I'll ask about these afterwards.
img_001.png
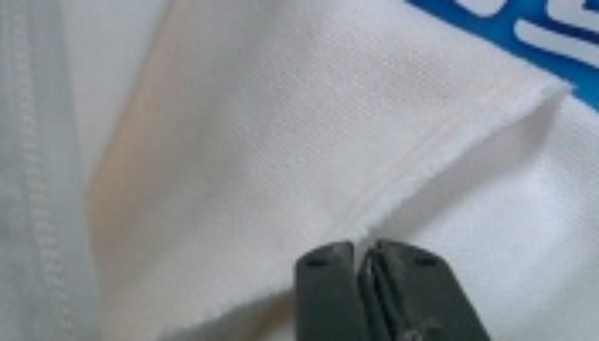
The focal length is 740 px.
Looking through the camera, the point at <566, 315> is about 103 mm away.
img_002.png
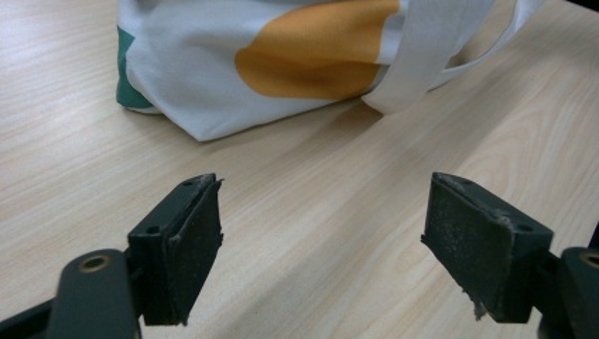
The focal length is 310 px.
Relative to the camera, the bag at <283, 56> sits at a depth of 153 mm.
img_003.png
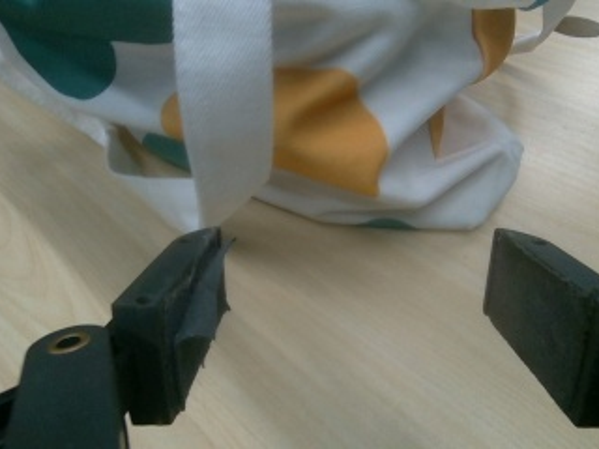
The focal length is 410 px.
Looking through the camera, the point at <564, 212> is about 211 mm away.
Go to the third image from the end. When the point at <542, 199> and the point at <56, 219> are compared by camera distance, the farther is the point at <542, 199>.
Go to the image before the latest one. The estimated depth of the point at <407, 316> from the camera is 137 mm.
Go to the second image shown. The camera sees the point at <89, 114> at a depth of 192 mm.
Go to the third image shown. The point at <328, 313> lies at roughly 179 mm from the camera.
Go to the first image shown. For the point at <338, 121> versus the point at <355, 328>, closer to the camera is the point at <355, 328>.
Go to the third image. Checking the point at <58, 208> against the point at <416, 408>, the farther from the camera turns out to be the point at <58, 208>.
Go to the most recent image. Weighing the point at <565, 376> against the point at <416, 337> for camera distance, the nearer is the point at <565, 376>.
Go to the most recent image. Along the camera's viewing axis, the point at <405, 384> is 157 mm out.
